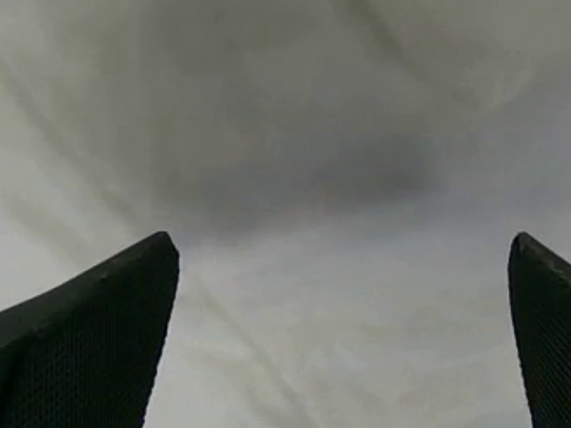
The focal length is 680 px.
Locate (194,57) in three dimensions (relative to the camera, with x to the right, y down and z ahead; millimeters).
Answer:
(-19, -33, 145)

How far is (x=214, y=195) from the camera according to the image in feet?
0.556

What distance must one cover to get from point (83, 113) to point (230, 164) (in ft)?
0.113

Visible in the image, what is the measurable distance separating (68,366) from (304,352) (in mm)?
115

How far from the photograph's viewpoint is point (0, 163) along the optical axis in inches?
6.45

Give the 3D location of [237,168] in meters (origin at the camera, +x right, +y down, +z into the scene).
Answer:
(-0.011, -0.011, 0.164)

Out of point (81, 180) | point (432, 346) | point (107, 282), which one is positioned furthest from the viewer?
point (432, 346)

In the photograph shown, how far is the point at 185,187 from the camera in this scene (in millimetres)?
168

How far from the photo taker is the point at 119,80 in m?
0.149

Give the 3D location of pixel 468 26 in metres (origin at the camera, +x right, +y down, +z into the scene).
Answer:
(0.039, -0.040, 0.139)

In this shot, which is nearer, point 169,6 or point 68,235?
point 169,6

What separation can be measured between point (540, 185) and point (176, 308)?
104 mm

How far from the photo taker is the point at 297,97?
15.1cm

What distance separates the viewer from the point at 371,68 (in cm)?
14.6

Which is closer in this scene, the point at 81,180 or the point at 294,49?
the point at 294,49

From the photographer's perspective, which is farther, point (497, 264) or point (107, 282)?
point (497, 264)

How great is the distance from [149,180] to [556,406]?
0.341 ft

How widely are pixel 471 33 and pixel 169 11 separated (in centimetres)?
6.3

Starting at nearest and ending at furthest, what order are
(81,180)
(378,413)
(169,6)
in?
1. (169,6)
2. (81,180)
3. (378,413)

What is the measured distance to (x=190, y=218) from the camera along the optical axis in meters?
0.174

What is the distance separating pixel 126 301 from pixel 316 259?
0.229 ft

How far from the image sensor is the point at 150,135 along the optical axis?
0.158 metres

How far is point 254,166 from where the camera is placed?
0.536 ft
